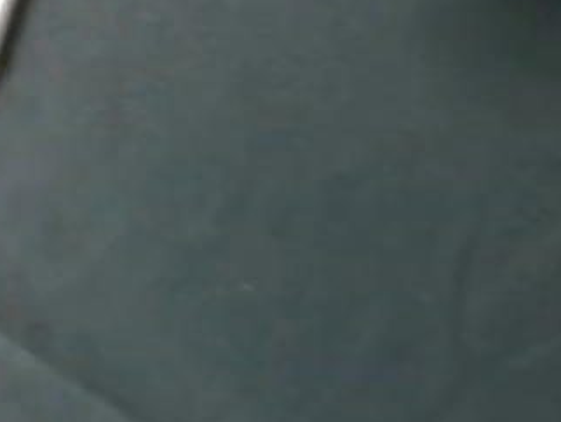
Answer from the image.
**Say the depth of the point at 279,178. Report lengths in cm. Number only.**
25.5

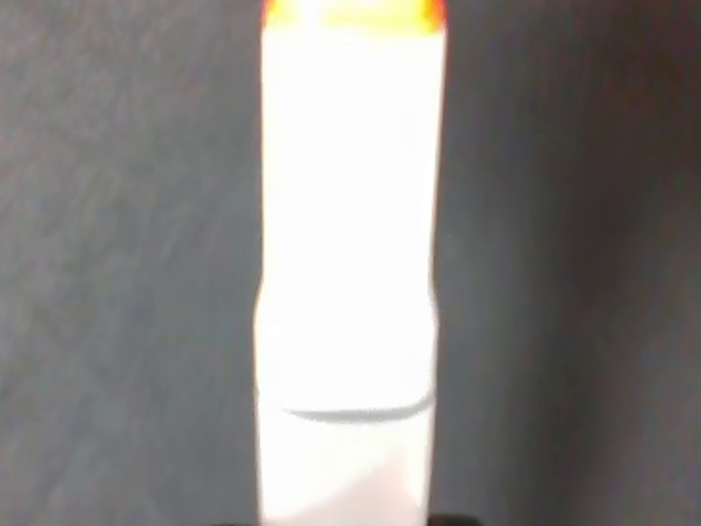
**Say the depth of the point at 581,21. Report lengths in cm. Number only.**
18.4

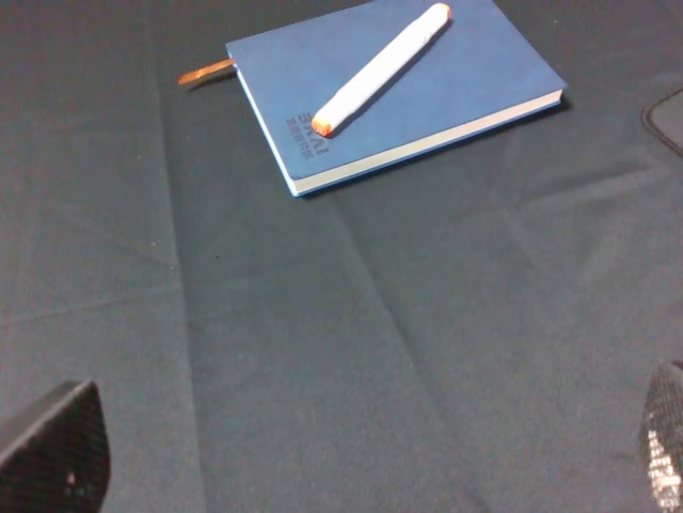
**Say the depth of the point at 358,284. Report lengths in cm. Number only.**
40.0

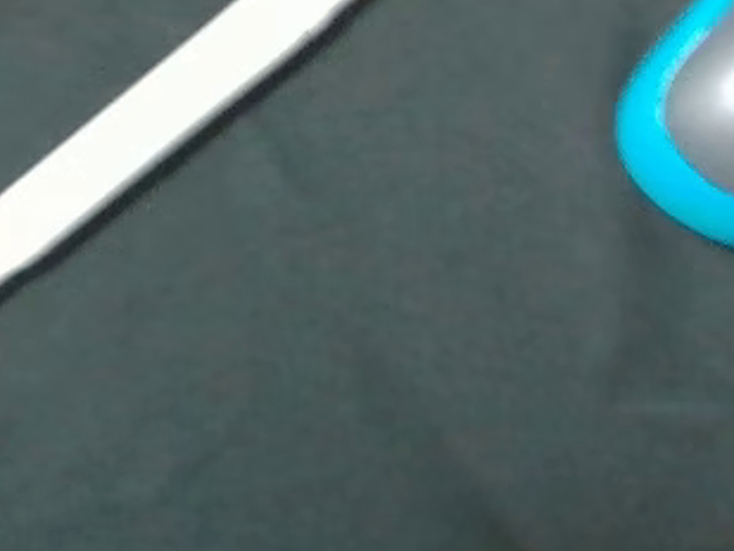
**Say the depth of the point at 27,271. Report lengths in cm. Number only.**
34.1

